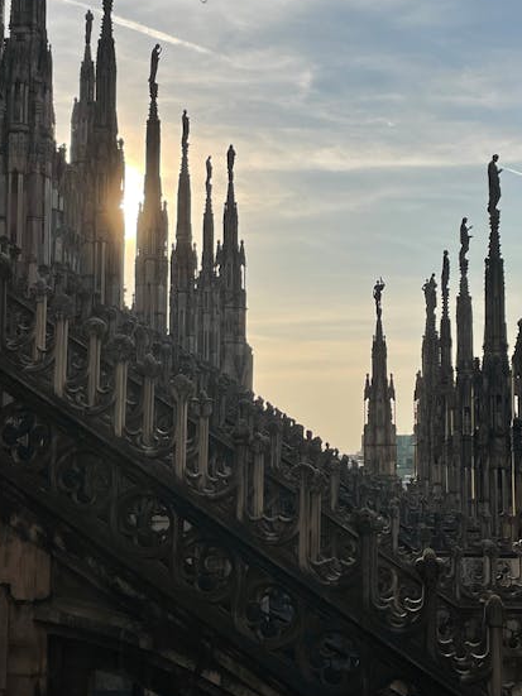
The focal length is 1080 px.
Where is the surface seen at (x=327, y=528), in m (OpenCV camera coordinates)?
(0.70, 1.88, 11.28)

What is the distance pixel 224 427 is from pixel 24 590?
8.25m

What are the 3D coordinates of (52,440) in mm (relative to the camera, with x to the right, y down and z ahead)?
(-1427, 631, 7431)

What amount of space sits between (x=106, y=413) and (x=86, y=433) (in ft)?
1.09

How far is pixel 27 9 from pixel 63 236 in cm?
2757

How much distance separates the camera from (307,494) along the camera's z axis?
7.61 meters

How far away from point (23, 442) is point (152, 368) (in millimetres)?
1090

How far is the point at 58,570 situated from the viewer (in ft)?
24.0

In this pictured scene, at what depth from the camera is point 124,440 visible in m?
7.49

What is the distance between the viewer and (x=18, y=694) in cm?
732

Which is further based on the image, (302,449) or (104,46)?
(104,46)

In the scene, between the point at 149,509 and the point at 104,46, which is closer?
the point at 149,509

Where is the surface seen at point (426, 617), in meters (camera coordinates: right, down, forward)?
(1.10, 1.79, 7.22)

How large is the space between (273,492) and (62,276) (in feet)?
37.1

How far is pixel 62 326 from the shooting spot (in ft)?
25.9

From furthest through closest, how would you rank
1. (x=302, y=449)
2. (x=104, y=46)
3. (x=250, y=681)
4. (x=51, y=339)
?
(x=104, y=46), (x=302, y=449), (x=51, y=339), (x=250, y=681)

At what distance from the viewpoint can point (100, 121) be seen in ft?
93.9

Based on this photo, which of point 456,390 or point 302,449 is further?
point 456,390

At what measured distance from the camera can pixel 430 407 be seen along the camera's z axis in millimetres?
44475

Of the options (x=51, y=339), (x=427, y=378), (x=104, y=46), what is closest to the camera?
(x=51, y=339)

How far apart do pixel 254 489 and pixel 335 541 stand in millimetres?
2722

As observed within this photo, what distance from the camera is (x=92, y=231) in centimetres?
2812

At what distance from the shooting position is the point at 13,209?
20.8 meters
